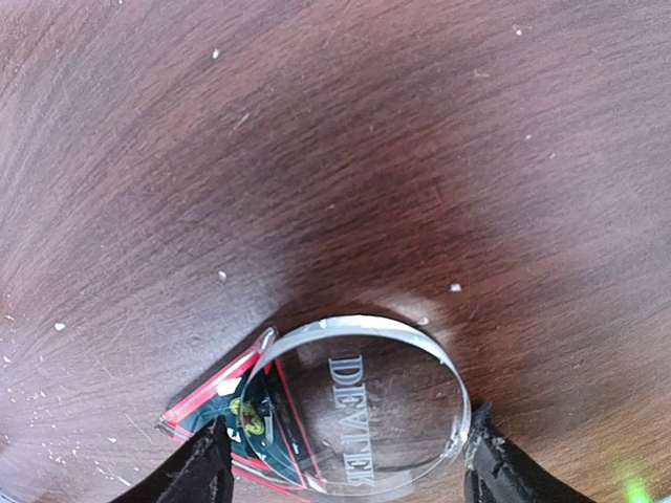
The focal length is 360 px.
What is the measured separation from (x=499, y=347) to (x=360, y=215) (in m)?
0.049

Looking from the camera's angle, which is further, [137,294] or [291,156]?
[137,294]

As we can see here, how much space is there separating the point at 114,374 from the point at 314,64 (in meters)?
0.135

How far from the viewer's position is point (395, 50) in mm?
71

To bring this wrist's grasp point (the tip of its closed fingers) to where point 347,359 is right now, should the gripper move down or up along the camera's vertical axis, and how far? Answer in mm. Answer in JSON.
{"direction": "up", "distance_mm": 26}

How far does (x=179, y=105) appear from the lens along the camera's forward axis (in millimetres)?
84

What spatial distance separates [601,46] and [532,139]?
0.105 feet

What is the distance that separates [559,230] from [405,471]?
83mm

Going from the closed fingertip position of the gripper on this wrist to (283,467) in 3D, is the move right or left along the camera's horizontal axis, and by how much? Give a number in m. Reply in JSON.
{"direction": "left", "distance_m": 0.020}

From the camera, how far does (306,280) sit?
89 millimetres

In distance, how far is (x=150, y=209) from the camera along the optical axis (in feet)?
0.309

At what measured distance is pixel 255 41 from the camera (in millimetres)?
76

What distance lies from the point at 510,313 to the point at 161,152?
102 millimetres

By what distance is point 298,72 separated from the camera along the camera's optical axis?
76 millimetres

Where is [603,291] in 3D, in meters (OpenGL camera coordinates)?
(0.067, -0.011, -0.074)

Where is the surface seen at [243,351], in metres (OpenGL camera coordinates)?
(-0.029, -0.030, -0.099)

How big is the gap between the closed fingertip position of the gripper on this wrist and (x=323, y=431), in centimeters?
0.7

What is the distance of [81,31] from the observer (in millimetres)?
84

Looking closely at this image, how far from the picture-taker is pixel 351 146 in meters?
0.079

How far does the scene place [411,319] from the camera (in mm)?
86

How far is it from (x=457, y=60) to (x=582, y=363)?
8.5cm

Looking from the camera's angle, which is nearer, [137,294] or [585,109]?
[585,109]

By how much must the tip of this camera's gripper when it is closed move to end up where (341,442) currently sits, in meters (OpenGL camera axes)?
(-0.002, -0.002, -0.002)

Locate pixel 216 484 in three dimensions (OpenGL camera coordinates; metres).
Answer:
(-0.034, -0.064, -0.078)
